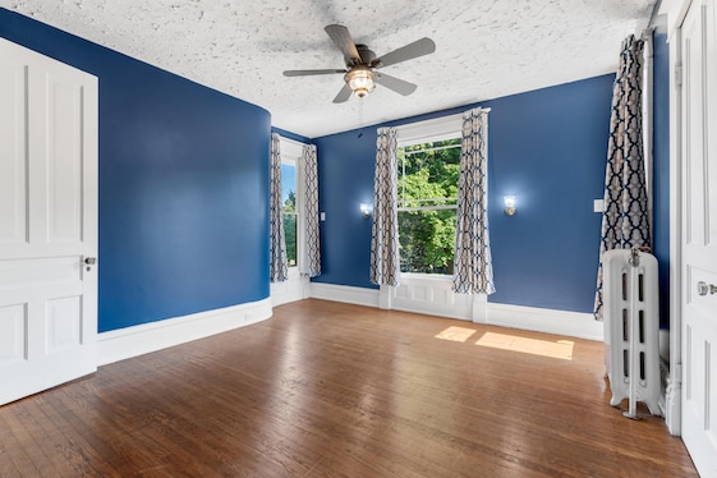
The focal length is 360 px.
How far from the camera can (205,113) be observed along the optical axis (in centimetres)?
410

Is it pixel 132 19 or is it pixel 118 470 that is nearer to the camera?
pixel 118 470

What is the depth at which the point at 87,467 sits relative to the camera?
1.80m

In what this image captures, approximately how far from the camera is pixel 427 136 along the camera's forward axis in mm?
5259

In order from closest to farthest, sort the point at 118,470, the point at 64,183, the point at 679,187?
the point at 118,470 → the point at 679,187 → the point at 64,183

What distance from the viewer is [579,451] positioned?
78.5 inches

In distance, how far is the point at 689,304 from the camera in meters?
1.97

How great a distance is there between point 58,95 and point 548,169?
4.85m

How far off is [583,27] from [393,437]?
349cm

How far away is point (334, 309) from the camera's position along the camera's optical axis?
5544mm

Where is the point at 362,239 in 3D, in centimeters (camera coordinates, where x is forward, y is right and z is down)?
(598, 5, 1)

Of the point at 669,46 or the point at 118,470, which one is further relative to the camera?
the point at 669,46

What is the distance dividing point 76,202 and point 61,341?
1093 mm

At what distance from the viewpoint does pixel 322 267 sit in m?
6.47

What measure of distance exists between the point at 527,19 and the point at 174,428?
389 centimetres

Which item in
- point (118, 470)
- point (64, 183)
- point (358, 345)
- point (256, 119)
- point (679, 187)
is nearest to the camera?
point (118, 470)

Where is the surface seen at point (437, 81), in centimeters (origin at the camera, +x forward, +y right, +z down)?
(407, 89, -178)

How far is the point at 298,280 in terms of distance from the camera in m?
6.36

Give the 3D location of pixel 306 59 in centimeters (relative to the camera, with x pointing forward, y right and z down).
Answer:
(349, -52, -176)

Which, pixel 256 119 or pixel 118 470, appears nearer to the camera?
pixel 118 470

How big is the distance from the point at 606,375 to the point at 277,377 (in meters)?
2.72

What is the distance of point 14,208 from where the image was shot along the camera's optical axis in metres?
2.44

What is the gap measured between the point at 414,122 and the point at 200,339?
4.11 m
